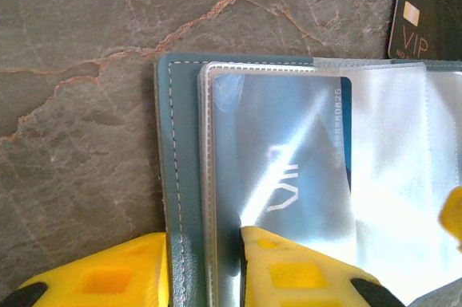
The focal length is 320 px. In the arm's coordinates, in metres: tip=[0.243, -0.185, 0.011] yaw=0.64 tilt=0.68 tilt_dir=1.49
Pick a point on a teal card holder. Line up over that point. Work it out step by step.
Teal card holder: at (182, 176)
Going straight down, the gripper lands at: (206, 245)
Error right in the image ≈ -0.009 m
Error up in the image ≈ 0.022 m
Image right, in the arm's axes = (cos(yaw), sin(yaw)) = (cos(0.64), sin(0.64)) = (0.802, 0.597)
Image up, in the arm's axes = (-sin(yaw), cos(yaw)) = (-0.597, 0.802)
Move = error right * image right + error up * image up = -0.009 * (0.802, 0.597) + 0.022 * (-0.597, 0.802) = (-0.020, 0.012) m
Goal = tip + move = (0.243, -0.185) + (-0.020, 0.012) = (0.223, -0.173) m
Distance to move = sqrt((-0.020)^2 + 0.012^2) = 0.023 m
Lined up before the move (within 0.02 m)? 0.023 >= 0.02, so no
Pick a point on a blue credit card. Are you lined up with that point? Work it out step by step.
Blue credit card: at (287, 152)
Going straight down, the gripper lands at: (206, 245)
Error right in the image ≈ 0.025 m
Error up in the image ≈ 0.027 m
Image right, in the arm's axes = (cos(yaw), sin(yaw)) = (cos(0.64), sin(0.64)) = (0.802, 0.597)
Image up, in the arm's axes = (-sin(yaw), cos(yaw)) = (-0.597, 0.802)
Move = error right * image right + error up * image up = 0.025 * (0.802, 0.597) + 0.027 * (-0.597, 0.802) = (0.004, 0.037) m
Goal = tip + move = (0.243, -0.185) + (0.004, 0.037) = (0.247, -0.148) m
Distance to move = sqrt(0.004^2 + 0.037^2) = 0.037 m
Lined up (within 0.02 m)? 0.037 >= 0.02, so no
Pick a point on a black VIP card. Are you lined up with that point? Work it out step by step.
Black VIP card: at (426, 9)
Going straight down, the gripper lands at: (206, 245)
Error right in the image ≈ 0.121 m
Error up in the image ≈ 0.093 m
Image right, in the arm's axes = (cos(yaw), sin(yaw)) = (cos(0.64), sin(0.64)) = (0.802, 0.597)
Image up, in the arm's axes = (-sin(yaw), cos(yaw)) = (-0.597, 0.802)
Move = error right * image right + error up * image up = 0.121 * (0.802, 0.597) + 0.093 * (-0.597, 0.802) = (0.042, 0.147) m
Goal = tip + move = (0.243, -0.185) + (0.042, 0.147) = (0.285, -0.038) m
Distance to move = sqrt(0.042^2 + 0.147^2) = 0.153 m
Lined up (within 0.02 m)? 0.153 >= 0.02, so no
